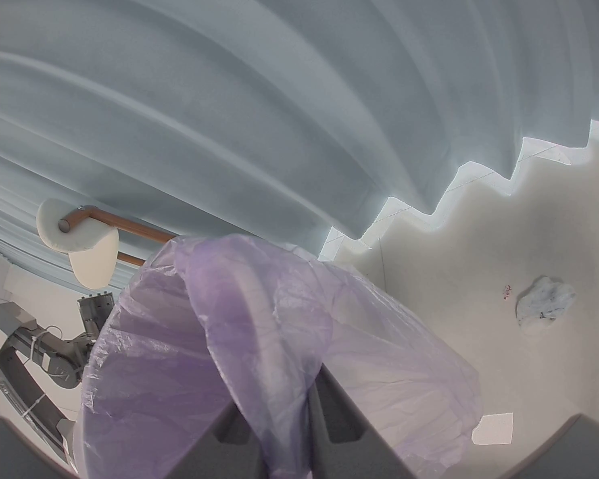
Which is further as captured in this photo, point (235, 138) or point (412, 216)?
point (412, 216)

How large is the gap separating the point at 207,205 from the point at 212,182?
61 millimetres

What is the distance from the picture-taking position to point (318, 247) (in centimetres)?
72.6

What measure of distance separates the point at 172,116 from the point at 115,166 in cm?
19.9

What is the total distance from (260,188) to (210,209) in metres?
0.14

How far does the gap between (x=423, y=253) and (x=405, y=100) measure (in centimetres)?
34.8

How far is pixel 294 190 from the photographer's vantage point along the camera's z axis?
1.537 ft

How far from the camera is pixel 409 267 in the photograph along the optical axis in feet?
1.61

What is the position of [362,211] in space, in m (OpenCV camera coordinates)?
(0.175, -0.081, 0.575)

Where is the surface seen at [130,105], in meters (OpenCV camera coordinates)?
(-0.280, -0.233, 0.256)

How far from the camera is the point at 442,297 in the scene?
0.40 metres

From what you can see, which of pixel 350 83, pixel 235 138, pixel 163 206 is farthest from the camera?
pixel 163 206

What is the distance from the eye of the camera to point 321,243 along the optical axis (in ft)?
2.34

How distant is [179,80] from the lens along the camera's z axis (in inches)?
10.41

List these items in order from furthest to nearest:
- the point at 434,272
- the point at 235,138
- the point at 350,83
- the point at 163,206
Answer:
the point at 163,206, the point at 434,272, the point at 235,138, the point at 350,83

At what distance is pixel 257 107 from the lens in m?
0.34

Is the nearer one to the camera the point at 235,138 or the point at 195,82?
the point at 195,82

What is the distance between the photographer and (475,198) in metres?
0.43

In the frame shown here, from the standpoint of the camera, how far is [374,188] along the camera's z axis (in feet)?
1.75

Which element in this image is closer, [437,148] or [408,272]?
[437,148]

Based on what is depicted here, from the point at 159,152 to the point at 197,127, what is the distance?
12.8cm

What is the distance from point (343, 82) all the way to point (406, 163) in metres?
0.20

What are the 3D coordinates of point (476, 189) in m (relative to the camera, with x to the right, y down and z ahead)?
(0.446, -0.133, 0.431)
